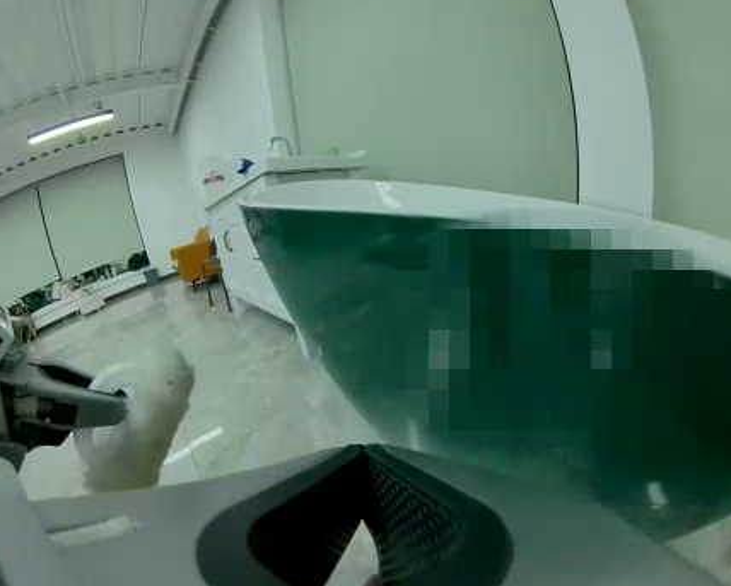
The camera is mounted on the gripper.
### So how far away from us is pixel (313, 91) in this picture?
1.338 m.

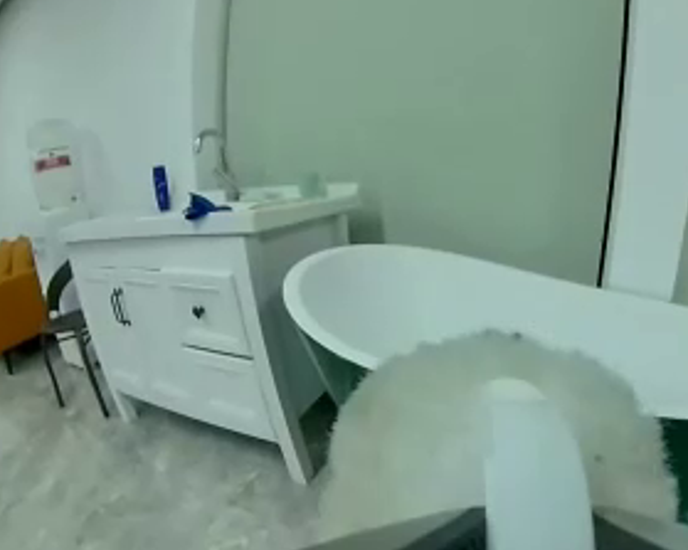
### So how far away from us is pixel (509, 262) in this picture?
1.154 m.

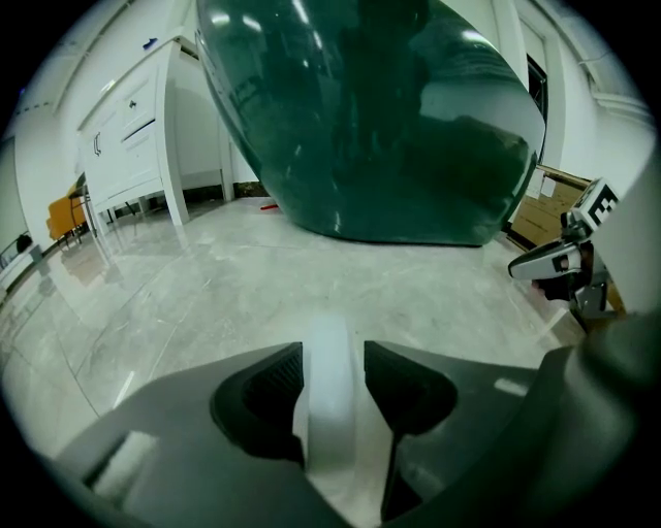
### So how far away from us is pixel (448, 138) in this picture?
0.189 m.

